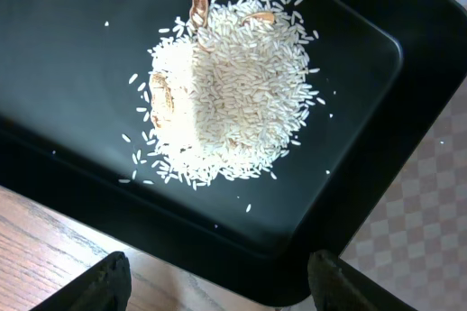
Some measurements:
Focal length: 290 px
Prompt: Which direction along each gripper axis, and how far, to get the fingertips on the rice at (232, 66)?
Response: Right 0.9 cm, then up 4.7 cm, then forward 11.0 cm.

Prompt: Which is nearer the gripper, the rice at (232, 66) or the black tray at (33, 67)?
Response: The rice.

